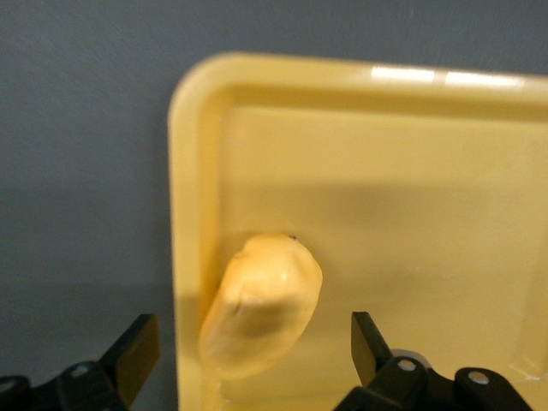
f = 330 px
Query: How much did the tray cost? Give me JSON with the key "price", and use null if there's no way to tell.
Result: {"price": null}
Query: I'd like the distance from the camera to the point near column 261, row 305. Tell me briefly.
Result: 0.185 metres or so.
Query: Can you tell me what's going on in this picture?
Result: A smooth, rounded yellowish object sits in a yellow tray on a dark grey surface, with two black gripper fingers at the bottom edge.
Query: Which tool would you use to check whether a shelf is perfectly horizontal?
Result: A spirit level
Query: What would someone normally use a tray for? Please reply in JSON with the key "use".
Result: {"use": "holding or carrying things such as food or small items"}
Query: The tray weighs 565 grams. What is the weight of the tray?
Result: The tray weighs 565 grams.
